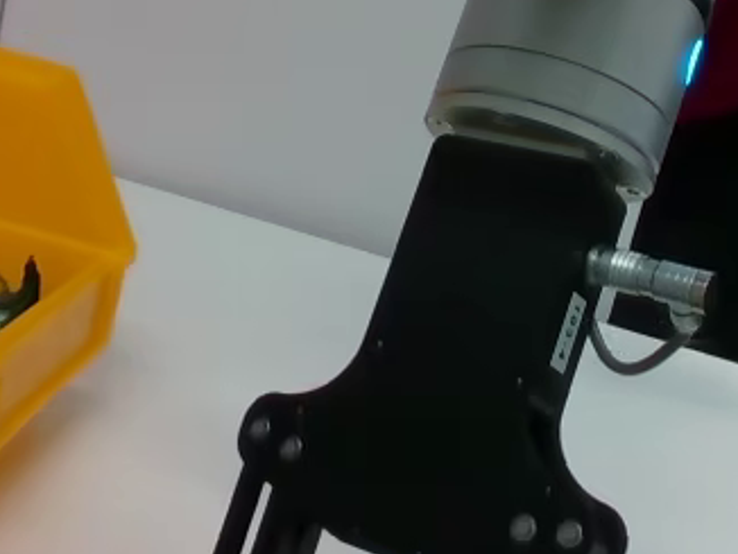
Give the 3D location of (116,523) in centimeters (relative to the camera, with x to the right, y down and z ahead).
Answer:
(-7.9, 7.7, 44.3)

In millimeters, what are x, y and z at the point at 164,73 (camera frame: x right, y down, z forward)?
(-123, -123, 829)

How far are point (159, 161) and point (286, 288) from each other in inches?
7.00

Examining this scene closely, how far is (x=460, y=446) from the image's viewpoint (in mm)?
285

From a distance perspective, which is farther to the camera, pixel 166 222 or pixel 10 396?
pixel 166 222

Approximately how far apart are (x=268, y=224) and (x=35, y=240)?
12.52 inches

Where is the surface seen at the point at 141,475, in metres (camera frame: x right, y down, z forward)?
(-0.077, 0.068, 0.477)

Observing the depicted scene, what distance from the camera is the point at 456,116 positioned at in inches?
12.12

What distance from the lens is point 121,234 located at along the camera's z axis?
0.501m

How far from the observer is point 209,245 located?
29.26 inches

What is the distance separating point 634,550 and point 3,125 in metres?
0.274

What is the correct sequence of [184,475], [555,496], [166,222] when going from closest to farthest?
[555,496], [184,475], [166,222]

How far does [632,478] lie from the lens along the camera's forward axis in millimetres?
574

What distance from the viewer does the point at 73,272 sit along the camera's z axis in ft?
1.617

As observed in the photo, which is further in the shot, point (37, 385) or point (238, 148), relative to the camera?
point (238, 148)

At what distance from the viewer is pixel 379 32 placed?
796mm

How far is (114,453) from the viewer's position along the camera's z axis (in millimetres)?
489

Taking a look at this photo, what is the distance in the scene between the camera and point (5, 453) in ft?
1.543

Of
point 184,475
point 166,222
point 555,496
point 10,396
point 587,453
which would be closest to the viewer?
point 555,496

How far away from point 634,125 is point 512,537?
9.1 centimetres

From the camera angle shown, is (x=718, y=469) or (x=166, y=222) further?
(x=166, y=222)

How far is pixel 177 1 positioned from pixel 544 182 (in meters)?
0.558

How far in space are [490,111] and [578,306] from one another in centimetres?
4.6
